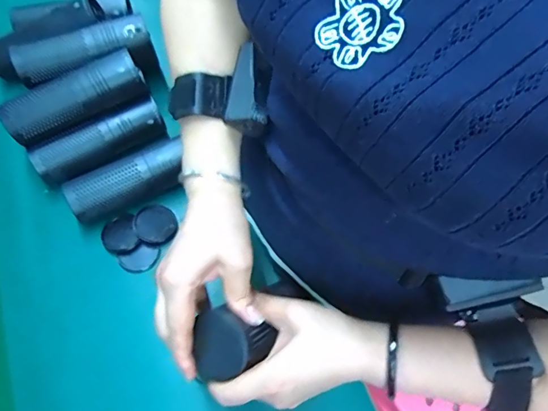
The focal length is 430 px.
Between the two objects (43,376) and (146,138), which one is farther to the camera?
(146,138)

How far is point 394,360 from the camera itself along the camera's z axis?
30.6cm

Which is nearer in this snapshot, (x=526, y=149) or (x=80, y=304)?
(x=526, y=149)

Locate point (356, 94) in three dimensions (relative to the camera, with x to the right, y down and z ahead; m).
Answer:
(0.035, -0.047, 0.180)

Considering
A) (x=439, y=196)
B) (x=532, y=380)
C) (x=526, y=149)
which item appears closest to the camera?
(x=526, y=149)

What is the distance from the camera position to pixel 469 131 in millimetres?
154

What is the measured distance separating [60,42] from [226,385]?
457 mm

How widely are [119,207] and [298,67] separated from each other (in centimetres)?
37.9

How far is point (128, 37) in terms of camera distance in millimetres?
537

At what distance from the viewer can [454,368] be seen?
0.287 meters

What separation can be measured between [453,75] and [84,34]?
1.667 feet

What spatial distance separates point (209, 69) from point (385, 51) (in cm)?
19.5

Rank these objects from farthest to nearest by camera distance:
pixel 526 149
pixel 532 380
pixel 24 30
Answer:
pixel 24 30 → pixel 532 380 → pixel 526 149

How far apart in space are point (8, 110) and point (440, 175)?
19.70 inches

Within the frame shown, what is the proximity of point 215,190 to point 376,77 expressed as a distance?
7.51 inches

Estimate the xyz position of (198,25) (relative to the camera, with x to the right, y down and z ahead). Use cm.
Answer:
(-5.9, -14.2, 33.9)

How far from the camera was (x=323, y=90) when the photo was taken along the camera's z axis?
0.191 m

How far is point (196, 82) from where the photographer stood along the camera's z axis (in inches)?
13.18

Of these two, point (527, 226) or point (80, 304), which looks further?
point (80, 304)

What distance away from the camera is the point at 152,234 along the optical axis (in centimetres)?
51.4

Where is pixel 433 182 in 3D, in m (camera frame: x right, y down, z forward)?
(0.064, -0.009, 0.172)

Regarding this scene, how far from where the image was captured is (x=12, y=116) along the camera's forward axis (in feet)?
1.616

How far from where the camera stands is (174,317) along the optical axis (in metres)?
0.314
